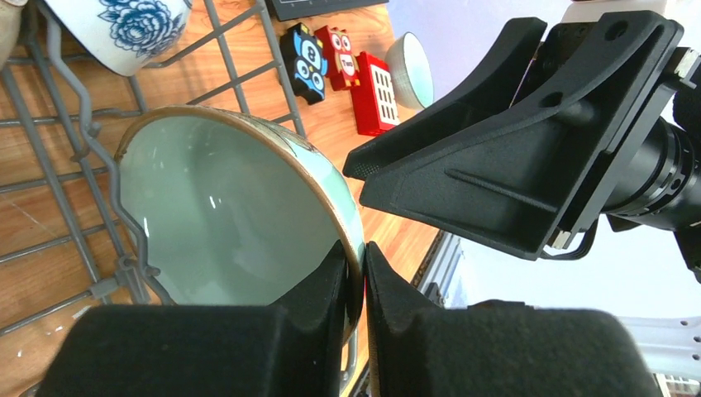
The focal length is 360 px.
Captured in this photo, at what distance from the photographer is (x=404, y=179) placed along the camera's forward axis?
138 mm

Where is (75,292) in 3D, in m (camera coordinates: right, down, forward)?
(-0.140, 0.045, 0.176)

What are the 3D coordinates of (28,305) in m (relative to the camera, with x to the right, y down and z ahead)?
(-0.150, 0.047, 0.161)

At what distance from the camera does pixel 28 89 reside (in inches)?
6.75

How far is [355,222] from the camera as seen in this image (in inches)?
5.00

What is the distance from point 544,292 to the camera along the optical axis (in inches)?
29.46

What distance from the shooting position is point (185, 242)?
178mm

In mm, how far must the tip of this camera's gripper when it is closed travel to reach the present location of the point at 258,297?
66

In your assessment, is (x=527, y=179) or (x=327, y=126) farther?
(x=327, y=126)

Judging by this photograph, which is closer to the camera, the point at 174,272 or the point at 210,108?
the point at 210,108

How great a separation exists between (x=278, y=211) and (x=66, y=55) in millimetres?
143

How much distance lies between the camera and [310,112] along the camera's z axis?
0.373 meters

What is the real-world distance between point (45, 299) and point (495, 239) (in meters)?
0.208

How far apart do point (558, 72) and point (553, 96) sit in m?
0.012

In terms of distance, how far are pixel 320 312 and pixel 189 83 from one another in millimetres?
235

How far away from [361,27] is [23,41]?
1.356 ft

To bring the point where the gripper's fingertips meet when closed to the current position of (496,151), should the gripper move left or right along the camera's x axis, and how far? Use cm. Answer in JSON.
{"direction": "right", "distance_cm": 5.6}

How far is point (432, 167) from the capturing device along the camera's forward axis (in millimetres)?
138

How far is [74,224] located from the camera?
177mm

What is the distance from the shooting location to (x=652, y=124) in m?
0.140

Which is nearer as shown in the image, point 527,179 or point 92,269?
point 527,179

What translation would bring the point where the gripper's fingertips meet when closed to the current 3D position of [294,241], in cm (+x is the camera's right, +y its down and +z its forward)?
(-2.9, 0.0, 2.0)

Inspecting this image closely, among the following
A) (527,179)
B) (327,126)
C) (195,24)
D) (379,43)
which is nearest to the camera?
(527,179)

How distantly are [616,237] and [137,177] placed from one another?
76.1cm

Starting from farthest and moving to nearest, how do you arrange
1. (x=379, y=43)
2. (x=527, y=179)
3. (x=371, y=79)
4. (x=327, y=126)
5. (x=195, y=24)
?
1. (x=379, y=43)
2. (x=371, y=79)
3. (x=327, y=126)
4. (x=195, y=24)
5. (x=527, y=179)

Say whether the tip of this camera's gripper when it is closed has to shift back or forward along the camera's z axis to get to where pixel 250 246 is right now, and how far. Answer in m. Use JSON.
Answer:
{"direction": "forward", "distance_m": 0.033}

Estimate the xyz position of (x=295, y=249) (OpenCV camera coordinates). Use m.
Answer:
(-0.029, 0.022, 0.170)
